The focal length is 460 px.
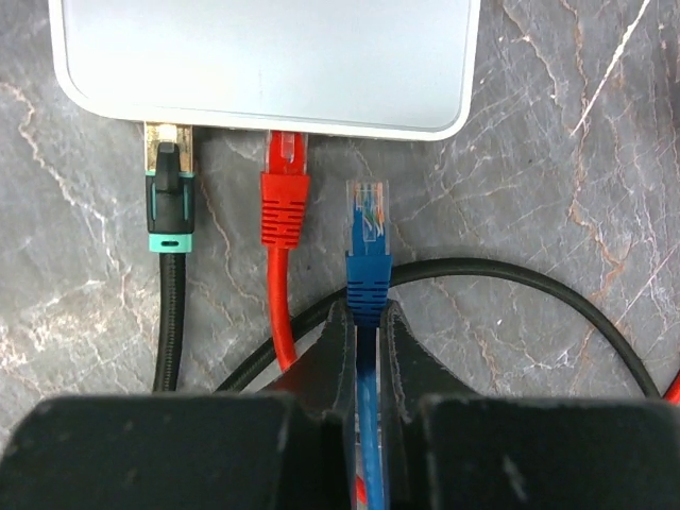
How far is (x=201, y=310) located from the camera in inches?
5.94

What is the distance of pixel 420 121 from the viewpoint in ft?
0.417

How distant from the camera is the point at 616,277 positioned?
0.186 meters

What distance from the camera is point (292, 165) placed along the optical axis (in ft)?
0.438

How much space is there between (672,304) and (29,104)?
9.89 inches

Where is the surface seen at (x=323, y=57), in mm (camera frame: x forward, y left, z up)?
(118, 4, 50)

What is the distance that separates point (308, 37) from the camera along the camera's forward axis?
0.116 meters

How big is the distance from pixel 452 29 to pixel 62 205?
0.391ft

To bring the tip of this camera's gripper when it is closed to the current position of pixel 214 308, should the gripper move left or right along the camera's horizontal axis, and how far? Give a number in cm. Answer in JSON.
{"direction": "left", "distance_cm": 5.1}

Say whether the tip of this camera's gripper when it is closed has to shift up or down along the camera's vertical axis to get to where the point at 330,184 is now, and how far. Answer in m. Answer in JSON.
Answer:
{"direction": "up", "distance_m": 0.041}

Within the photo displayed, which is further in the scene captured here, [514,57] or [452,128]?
[514,57]

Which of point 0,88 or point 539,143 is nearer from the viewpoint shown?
point 0,88

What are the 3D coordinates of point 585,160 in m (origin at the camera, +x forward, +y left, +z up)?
(0.169, -0.094, 0.036)

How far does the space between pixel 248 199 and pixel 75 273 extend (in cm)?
5.4

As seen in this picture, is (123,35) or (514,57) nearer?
(123,35)

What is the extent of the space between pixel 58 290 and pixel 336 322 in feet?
0.276

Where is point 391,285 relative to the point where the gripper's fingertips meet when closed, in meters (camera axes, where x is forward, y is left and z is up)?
(0.012, -0.008, 0.007)

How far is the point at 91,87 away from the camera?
0.108 meters

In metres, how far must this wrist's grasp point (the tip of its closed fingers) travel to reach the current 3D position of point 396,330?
0.038

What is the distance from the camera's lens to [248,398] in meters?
0.035

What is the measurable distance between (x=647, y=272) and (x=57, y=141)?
0.222 meters

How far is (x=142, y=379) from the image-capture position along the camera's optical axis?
15.2 cm

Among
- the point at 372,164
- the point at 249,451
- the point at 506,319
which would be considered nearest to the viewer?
the point at 249,451

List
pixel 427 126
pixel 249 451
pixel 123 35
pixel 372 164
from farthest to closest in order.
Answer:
pixel 372 164, pixel 427 126, pixel 123 35, pixel 249 451

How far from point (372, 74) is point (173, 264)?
75mm

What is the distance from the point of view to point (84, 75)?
4.24 inches

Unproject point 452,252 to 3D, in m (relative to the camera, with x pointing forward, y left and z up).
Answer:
(0.166, -0.041, 0.001)
